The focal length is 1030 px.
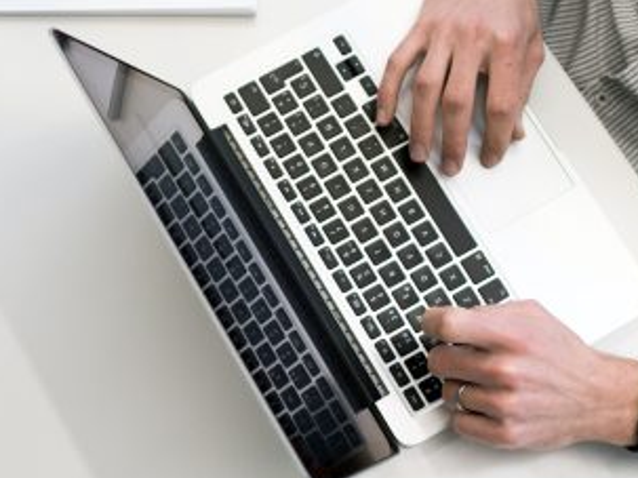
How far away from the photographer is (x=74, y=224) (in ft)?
2.71

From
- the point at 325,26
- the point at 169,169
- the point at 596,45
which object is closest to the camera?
the point at 169,169

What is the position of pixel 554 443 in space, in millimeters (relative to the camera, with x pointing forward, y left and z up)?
(778, -172, -151)

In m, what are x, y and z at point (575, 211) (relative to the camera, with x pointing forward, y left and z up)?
(0.84, -0.20, 0.02)

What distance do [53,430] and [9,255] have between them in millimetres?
148

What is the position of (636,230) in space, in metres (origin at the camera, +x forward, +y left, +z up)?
(0.87, -0.25, 0.00)

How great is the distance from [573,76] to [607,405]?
38 centimetres

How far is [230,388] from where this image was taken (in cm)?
80

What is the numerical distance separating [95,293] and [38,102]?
17 cm

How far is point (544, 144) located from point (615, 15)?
213 mm

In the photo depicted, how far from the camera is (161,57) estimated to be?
874 millimetres

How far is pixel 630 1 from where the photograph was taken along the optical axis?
3.31ft

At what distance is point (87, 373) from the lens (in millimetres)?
788

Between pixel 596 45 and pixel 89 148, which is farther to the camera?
pixel 596 45

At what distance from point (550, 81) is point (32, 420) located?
0.51m

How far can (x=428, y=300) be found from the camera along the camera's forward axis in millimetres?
789

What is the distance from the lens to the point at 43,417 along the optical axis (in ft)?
2.54

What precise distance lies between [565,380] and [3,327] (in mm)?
426

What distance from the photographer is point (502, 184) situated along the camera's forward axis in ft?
2.76

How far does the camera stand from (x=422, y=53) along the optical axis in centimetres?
85

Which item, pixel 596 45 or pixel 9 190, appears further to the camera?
pixel 596 45

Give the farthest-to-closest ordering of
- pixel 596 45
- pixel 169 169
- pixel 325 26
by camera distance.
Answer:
pixel 596 45 > pixel 325 26 > pixel 169 169
